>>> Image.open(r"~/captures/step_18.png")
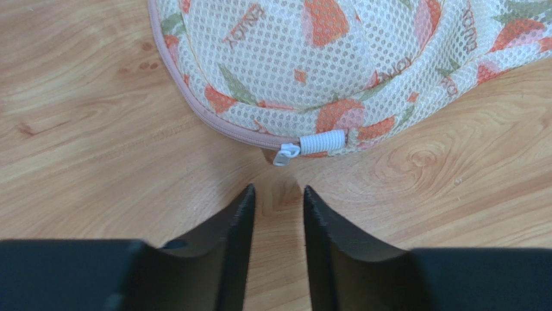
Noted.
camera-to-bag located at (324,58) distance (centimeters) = 13
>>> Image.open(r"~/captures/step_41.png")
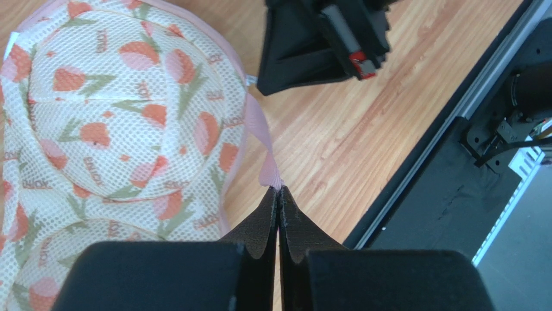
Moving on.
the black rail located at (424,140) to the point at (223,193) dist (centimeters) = 23
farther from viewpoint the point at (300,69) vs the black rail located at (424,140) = black rail located at (424,140)
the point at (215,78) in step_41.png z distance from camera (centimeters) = 21
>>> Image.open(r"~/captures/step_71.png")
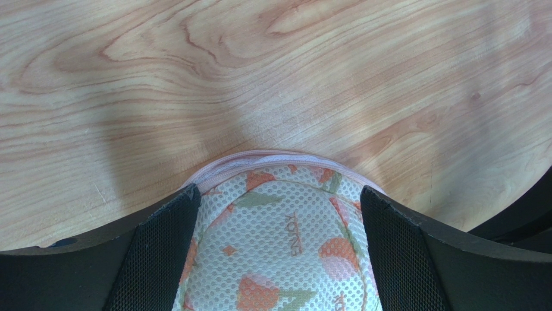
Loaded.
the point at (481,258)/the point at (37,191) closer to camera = point at (481,258)
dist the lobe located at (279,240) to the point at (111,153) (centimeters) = 10
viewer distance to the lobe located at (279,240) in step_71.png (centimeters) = 15
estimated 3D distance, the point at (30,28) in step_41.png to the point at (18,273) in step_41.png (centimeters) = 17
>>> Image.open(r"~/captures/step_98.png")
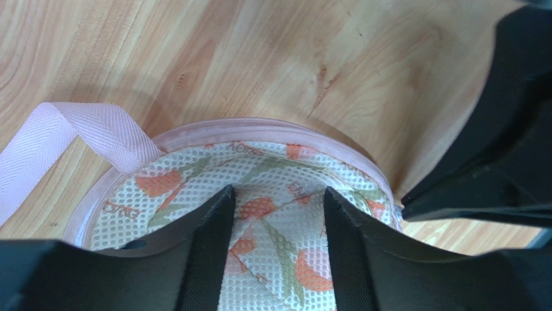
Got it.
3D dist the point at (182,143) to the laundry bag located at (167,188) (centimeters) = 2
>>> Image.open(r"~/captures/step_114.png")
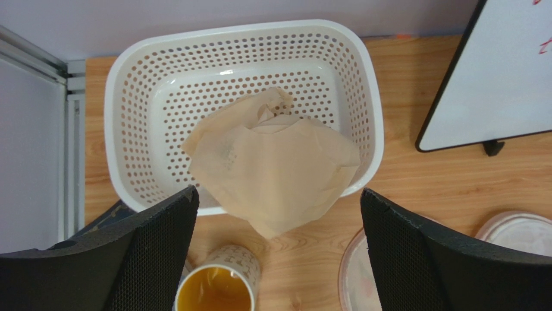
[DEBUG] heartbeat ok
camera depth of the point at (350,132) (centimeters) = 42
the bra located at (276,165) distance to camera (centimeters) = 34
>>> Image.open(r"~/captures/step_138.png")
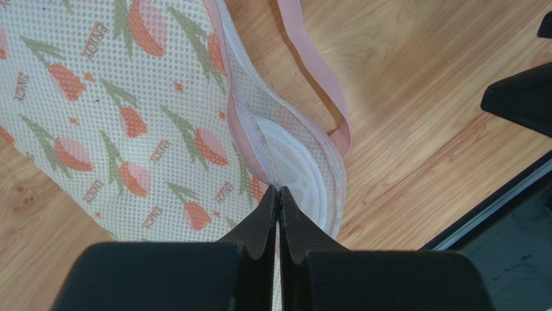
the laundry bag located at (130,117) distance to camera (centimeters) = 20
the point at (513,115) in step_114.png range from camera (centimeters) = 40
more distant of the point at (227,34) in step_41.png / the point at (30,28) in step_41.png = point at (227,34) in step_41.png
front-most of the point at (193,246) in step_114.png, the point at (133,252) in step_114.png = point at (133,252) in step_114.png
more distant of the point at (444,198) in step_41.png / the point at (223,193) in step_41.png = point at (444,198) in step_41.png
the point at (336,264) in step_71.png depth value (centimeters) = 16
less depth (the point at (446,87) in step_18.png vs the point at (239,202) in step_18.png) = point at (239,202) in step_18.png
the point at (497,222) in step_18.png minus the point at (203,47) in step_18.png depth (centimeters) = 3
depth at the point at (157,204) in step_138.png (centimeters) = 21
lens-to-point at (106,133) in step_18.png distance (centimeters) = 15
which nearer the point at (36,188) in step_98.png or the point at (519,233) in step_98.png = point at (36,188) in step_98.png
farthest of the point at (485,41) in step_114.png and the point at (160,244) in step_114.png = point at (485,41) in step_114.png
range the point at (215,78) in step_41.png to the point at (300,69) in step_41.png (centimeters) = 7
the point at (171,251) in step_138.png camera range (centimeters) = 3
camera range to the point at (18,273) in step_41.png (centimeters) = 19
